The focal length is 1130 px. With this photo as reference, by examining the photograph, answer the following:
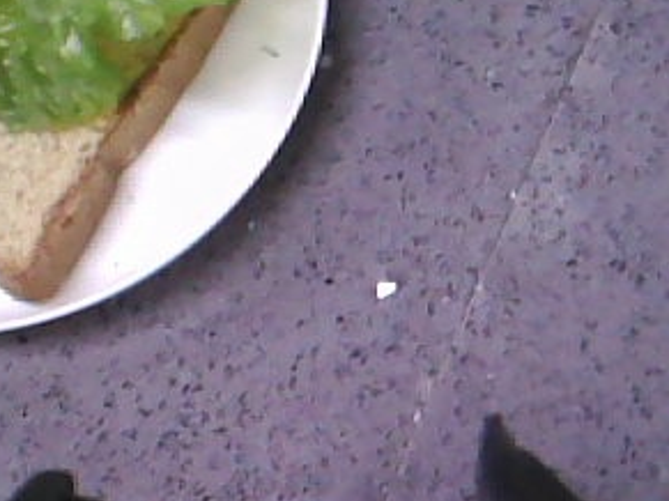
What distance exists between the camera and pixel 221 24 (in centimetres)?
30.8

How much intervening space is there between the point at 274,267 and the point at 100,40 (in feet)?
0.237

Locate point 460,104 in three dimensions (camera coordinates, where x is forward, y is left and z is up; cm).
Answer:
(30.1, -3.3, 3.9)

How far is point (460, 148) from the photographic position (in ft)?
0.975

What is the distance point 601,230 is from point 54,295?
138 mm

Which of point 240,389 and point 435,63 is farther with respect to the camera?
point 435,63

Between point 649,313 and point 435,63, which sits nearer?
point 649,313

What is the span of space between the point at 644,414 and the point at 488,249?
0.176 ft

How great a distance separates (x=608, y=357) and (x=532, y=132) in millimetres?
62

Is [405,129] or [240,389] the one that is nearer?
[240,389]

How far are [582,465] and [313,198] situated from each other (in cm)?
9.3

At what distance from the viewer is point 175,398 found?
0.281 m

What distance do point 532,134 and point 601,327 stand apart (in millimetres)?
54

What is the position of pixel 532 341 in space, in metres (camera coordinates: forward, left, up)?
(0.278, -0.048, -0.022)

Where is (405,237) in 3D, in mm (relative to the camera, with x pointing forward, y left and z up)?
(290, -18, 3)

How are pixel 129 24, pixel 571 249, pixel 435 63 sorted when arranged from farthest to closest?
pixel 435 63, pixel 571 249, pixel 129 24

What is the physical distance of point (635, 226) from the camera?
11.23 inches

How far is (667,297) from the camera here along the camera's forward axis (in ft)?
0.913

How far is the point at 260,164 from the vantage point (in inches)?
11.01

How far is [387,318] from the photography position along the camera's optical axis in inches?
11.15

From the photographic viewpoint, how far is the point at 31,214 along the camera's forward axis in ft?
0.916

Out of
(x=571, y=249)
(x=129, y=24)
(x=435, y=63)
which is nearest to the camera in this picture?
(x=129, y=24)

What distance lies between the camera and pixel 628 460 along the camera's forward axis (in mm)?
266
